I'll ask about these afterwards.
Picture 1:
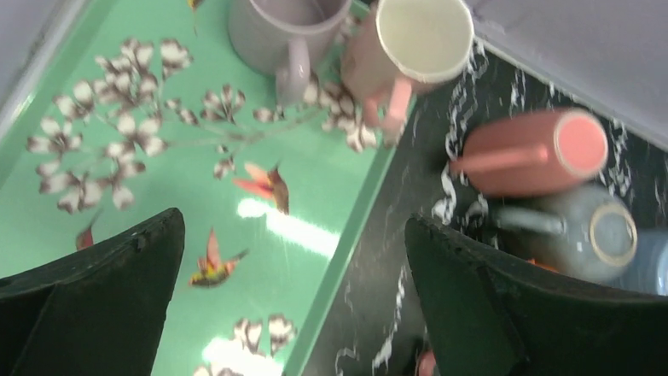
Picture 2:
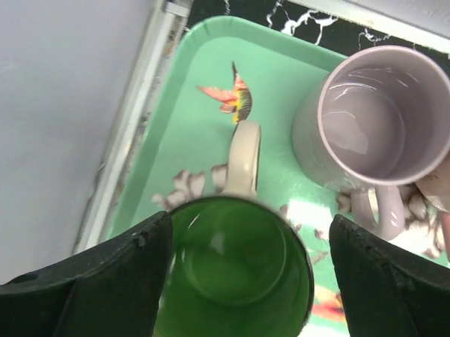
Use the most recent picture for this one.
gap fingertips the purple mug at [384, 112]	190 mm
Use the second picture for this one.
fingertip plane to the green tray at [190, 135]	135 mm
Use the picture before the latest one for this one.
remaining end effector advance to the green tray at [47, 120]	154 mm
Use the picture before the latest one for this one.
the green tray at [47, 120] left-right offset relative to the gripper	214 mm left
